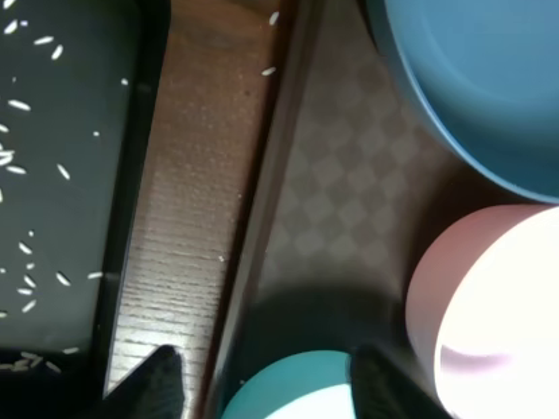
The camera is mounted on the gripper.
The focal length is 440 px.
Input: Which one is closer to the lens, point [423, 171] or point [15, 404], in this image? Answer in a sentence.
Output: Point [15, 404] is closer to the camera.
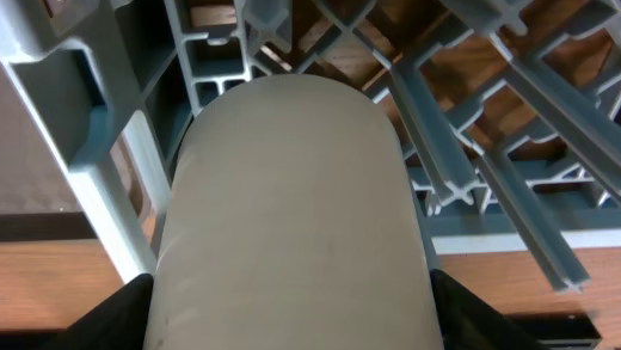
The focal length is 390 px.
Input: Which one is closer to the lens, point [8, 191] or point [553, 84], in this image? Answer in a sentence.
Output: Point [553, 84] is closer to the camera.
